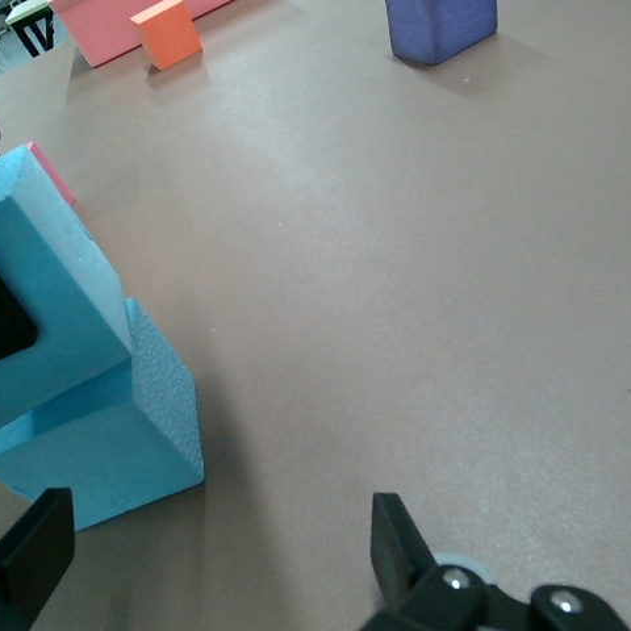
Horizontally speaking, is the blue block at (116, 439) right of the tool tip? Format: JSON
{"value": false}
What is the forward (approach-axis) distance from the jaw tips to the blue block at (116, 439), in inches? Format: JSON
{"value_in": 0.7}
